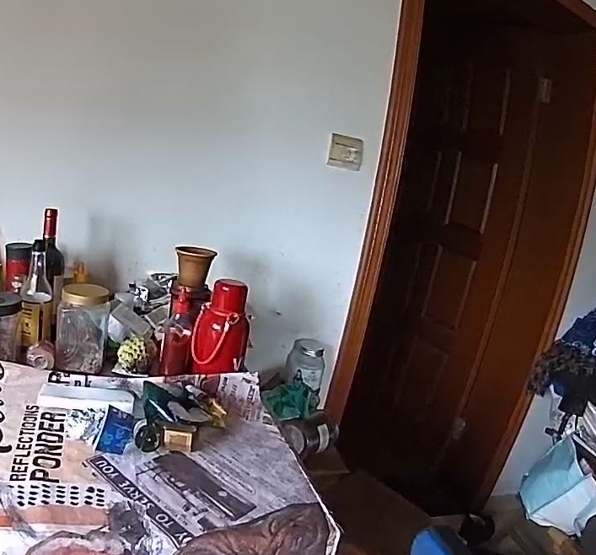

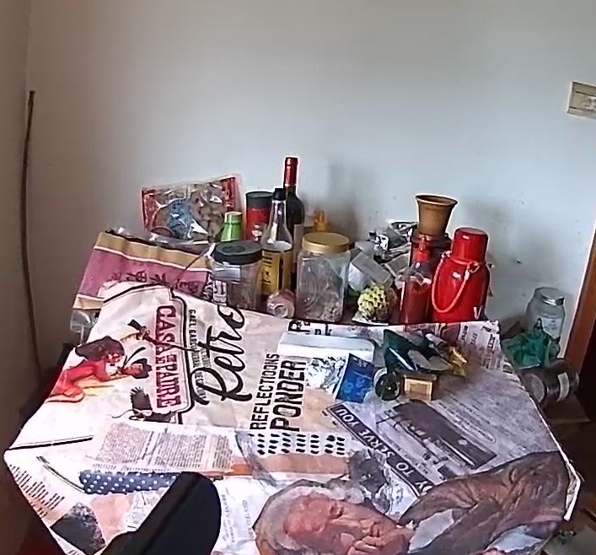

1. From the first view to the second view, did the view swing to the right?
no
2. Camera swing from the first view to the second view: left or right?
left
